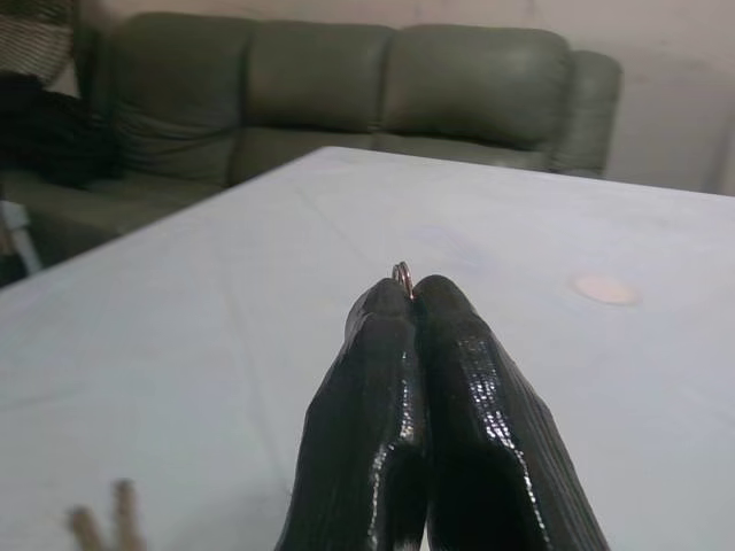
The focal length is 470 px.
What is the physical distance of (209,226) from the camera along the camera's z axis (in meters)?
0.411

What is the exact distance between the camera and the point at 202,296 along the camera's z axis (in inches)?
11.98

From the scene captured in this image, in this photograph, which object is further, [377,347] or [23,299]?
[23,299]

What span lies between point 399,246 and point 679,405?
22.7cm

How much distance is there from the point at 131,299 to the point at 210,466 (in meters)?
0.152

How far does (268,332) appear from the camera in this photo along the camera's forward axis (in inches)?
10.74

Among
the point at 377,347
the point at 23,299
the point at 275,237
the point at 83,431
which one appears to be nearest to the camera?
the point at 377,347

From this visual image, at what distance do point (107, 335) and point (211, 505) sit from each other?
0.135 metres

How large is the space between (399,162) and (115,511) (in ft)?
2.461

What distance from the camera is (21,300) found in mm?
285

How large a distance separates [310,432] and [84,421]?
18.8 cm

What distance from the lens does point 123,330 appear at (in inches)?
10.43

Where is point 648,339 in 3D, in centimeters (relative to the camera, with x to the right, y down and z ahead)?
(17.6, 4.3, 29.1)

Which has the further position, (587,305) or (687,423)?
(587,305)

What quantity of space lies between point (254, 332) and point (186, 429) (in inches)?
3.04

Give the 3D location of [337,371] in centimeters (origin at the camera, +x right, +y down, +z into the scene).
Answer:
(-0.4, 1.5, 6.8)

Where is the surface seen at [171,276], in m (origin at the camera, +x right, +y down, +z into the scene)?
(-0.137, 0.004, 0.325)

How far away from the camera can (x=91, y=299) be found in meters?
0.292

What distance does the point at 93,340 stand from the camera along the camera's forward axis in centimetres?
25.6

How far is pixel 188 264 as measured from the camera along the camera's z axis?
343mm

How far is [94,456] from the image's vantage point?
188mm

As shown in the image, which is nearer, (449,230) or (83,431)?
(83,431)

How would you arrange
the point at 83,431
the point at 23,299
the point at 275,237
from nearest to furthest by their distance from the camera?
the point at 83,431 < the point at 23,299 < the point at 275,237
